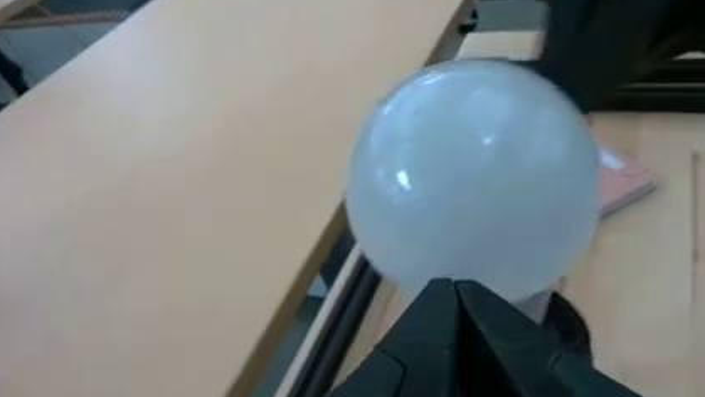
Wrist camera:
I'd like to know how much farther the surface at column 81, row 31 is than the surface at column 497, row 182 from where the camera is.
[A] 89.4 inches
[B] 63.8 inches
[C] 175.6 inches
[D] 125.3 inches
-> [D]
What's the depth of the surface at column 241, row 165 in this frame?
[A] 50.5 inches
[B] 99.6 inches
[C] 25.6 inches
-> [C]
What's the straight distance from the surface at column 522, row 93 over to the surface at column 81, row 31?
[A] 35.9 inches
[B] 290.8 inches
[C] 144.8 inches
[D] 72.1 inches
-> [C]
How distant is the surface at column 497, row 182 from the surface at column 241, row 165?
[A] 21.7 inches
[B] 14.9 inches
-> [A]
